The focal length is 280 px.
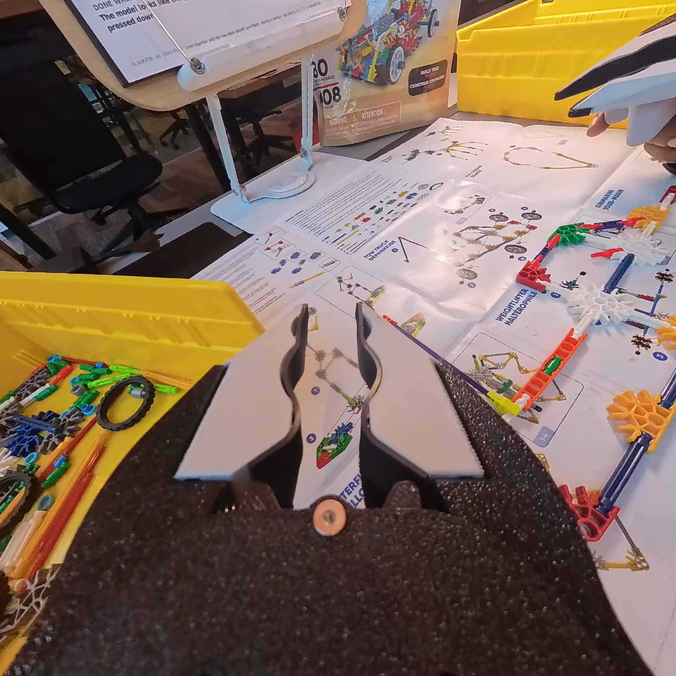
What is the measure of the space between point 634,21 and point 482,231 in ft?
0.92

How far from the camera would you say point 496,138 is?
0.41 metres

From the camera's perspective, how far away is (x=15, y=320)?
9.95 inches

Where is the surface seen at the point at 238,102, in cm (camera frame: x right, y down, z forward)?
(-57.2, -134.6, 162.5)

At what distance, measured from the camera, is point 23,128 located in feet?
4.46

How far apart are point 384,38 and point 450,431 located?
0.58 meters

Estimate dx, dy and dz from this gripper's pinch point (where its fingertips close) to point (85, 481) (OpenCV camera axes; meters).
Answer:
(-0.173, 0.113, 0.041)

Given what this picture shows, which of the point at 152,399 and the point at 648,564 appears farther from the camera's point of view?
the point at 152,399

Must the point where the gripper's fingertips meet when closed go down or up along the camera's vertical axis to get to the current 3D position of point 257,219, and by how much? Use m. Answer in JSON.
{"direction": "up", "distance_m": 0.150}

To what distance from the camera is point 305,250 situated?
329 mm

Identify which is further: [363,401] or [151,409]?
[151,409]

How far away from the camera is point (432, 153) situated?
419mm

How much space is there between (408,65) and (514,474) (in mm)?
592

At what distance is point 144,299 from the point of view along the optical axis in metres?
0.17

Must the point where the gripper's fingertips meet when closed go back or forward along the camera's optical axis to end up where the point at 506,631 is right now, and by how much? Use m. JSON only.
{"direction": "back", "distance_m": 0.113}

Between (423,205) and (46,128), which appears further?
(46,128)

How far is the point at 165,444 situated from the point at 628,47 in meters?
0.42

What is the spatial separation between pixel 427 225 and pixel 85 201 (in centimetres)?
183.8

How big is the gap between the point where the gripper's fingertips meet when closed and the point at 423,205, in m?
0.26

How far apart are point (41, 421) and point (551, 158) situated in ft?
1.94

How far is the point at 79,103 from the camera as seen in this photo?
1520 mm

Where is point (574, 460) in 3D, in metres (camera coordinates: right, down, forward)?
(0.131, 0.068, 0.157)

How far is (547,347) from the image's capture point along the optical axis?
0.20 metres

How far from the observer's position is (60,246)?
2138 mm

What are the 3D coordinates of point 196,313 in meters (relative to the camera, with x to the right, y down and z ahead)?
(-0.084, -0.015, 0.168)

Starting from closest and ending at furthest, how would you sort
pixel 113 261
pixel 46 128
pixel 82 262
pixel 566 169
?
pixel 566 169 < pixel 82 262 < pixel 113 261 < pixel 46 128

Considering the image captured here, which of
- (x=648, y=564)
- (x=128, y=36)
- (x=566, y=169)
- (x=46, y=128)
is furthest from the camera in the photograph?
(x=46, y=128)
